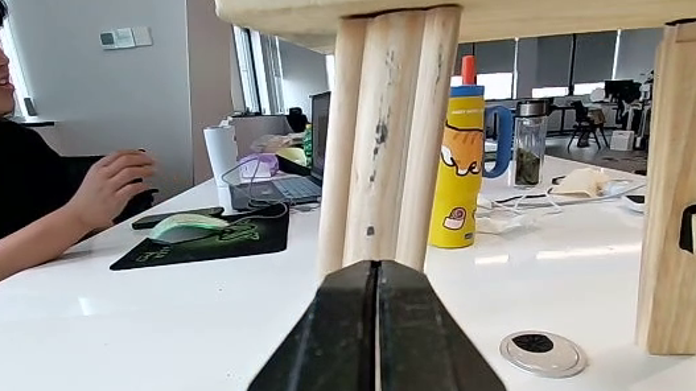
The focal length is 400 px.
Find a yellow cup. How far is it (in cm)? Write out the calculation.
Position in the image: (461, 171)
Edge pixels: (460, 246), (484, 100)
Span in the image = sqrt((484 - 460)^2 + (246 - 100)^2) = 148 px
Actual span: about 18.8 cm
Distance = focal length * actual span / span in the image = 400 * 18.8 / 148 = 50.8 cm
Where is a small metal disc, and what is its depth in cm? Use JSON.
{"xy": [543, 354], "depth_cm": 29.4}
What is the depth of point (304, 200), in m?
0.900
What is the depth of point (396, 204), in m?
0.141
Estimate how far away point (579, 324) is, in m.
0.337
